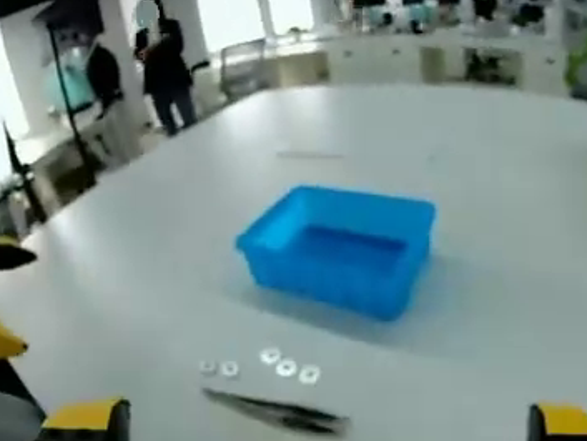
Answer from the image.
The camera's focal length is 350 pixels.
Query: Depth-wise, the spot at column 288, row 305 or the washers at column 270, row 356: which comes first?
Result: washers at column 270, row 356
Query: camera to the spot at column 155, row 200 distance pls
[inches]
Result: 24.3
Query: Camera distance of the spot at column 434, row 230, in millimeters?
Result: 379
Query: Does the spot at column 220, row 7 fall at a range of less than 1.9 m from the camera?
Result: no
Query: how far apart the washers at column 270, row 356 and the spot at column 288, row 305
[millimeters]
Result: 61
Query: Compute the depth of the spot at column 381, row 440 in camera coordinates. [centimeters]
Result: 20.0
